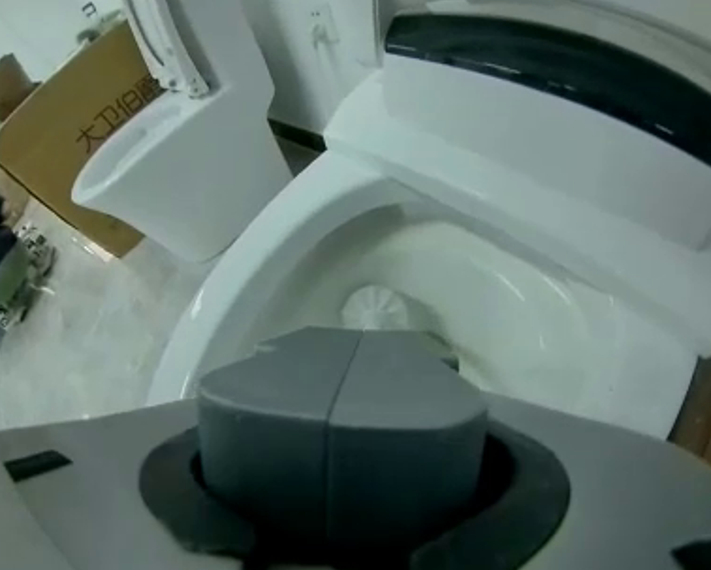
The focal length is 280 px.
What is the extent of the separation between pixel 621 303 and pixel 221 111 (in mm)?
774

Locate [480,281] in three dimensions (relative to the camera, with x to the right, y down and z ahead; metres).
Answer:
(0.154, -0.002, 0.335)

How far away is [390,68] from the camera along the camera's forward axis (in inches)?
8.37

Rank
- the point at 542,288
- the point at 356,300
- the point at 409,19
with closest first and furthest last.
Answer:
1. the point at 409,19
2. the point at 542,288
3. the point at 356,300

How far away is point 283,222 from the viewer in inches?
10.77

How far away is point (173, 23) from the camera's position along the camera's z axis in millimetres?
364

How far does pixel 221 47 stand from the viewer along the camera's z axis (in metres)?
0.458

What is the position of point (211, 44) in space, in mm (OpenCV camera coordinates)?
(-315, -504, 441)

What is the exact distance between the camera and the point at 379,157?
0.255 meters

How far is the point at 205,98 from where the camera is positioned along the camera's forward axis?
52.3 centimetres

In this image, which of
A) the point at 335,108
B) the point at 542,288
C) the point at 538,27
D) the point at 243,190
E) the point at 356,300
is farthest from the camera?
the point at 243,190

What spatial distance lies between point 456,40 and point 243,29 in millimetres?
586

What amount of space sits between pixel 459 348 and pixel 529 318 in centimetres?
11.8

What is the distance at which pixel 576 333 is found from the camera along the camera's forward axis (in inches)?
9.54

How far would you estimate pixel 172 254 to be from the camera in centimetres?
89.8

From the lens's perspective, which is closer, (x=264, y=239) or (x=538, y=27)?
(x=538, y=27)

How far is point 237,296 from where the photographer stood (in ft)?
0.823

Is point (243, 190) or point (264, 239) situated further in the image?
point (243, 190)

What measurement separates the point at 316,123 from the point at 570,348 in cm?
86.6

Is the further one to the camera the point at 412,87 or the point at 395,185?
the point at 395,185

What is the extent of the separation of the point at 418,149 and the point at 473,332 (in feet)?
0.804

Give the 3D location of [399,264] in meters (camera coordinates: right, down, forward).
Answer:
(0.059, -0.027, 0.373)

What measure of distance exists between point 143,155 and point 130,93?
470mm
